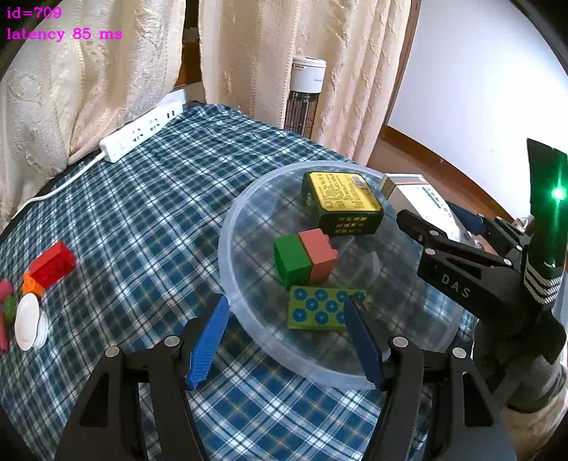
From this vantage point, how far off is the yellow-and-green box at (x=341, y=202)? 18.5 cm
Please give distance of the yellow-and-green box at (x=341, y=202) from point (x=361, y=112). 108.3 cm
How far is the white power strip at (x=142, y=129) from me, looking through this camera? 29.1 cm
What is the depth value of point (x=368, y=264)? 19.5 cm
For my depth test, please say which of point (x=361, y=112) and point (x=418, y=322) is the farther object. Point (x=361, y=112)
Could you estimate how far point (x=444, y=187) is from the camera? 170.4 cm
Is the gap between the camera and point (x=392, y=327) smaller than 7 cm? Nope
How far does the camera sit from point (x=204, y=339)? 7.9 cm
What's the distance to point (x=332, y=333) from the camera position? 15.4 cm
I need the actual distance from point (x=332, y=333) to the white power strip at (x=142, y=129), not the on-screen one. 41.7 cm
